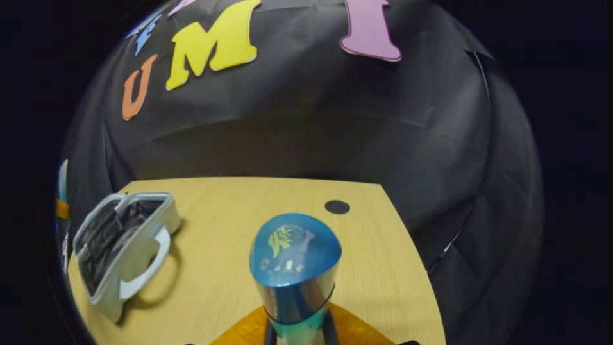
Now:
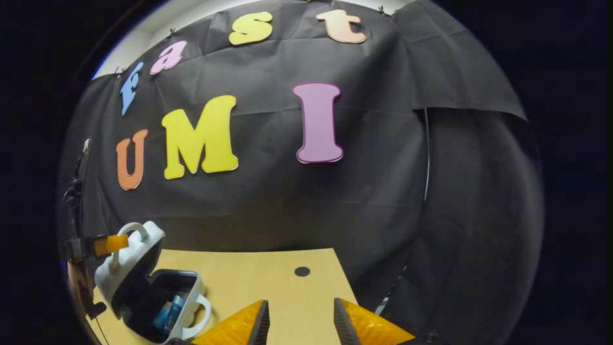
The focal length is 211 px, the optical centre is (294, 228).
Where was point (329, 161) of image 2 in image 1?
[383, 59]
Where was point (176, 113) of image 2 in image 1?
[189, 27]
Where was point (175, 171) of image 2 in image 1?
[178, 79]
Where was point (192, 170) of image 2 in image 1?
[198, 71]
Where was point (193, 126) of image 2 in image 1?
[206, 30]
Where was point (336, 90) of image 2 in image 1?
[383, 1]
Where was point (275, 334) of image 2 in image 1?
hidden
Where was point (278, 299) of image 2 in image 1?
hidden
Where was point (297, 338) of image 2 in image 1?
hidden
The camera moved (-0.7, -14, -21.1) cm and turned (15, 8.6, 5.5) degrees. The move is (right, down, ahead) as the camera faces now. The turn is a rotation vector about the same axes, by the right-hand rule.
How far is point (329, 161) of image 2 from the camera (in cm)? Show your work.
In image 1: (383, 59)
Lens distortion: too large to triangulate
Depth ≈ 71.2 cm
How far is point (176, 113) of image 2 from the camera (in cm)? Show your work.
In image 1: (189, 27)
Lens distortion: too large to triangulate
Depth ≈ 61.7 cm
